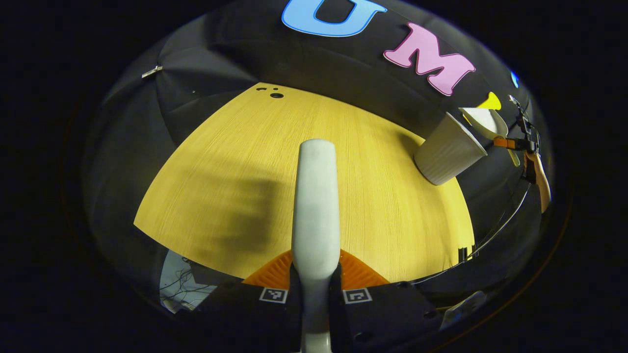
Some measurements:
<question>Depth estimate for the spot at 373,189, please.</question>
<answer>35.2 cm or so.</answer>
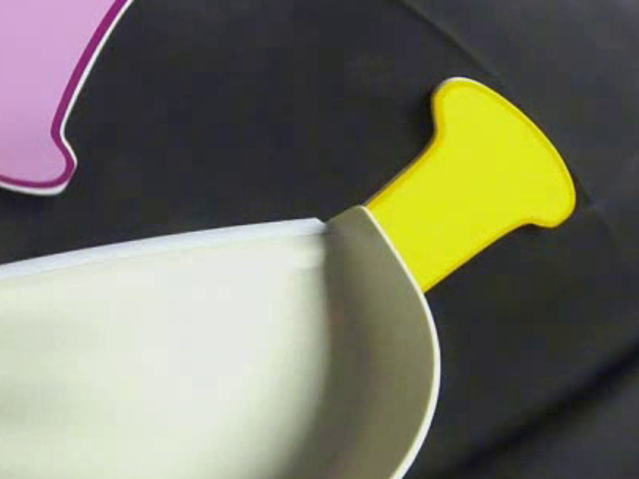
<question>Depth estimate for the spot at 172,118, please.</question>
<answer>34.5 cm or so.</answer>
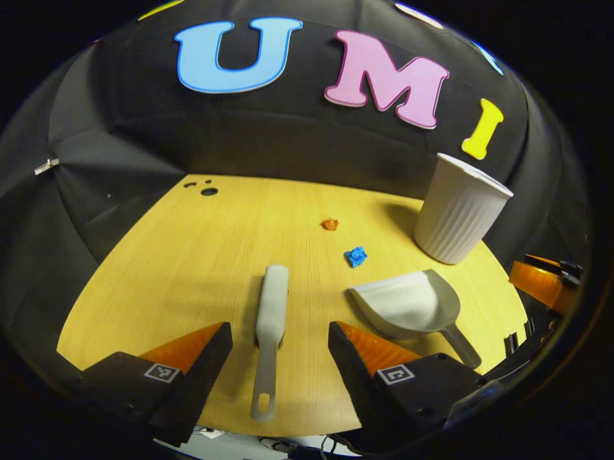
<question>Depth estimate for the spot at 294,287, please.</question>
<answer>33.8 cm or so.</answer>
